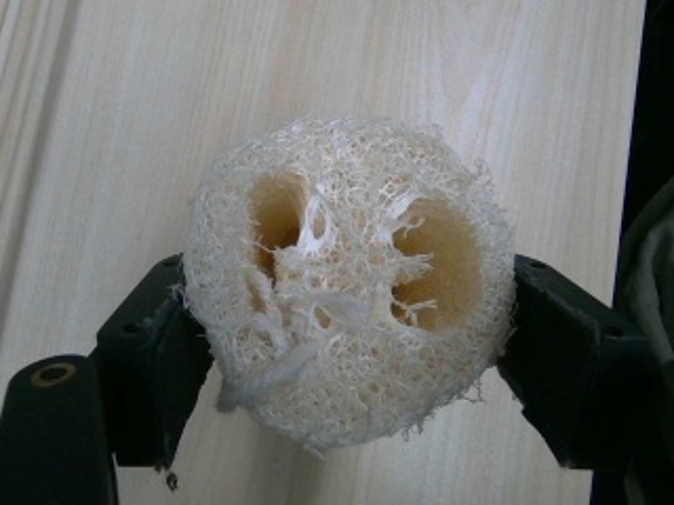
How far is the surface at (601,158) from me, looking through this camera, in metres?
0.176 metres

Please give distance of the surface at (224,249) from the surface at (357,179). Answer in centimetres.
2.6 centimetres

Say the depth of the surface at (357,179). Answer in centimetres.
8.2 centimetres

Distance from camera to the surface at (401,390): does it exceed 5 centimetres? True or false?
true

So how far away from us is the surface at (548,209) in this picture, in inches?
6.8 inches

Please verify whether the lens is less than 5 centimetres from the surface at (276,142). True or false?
false

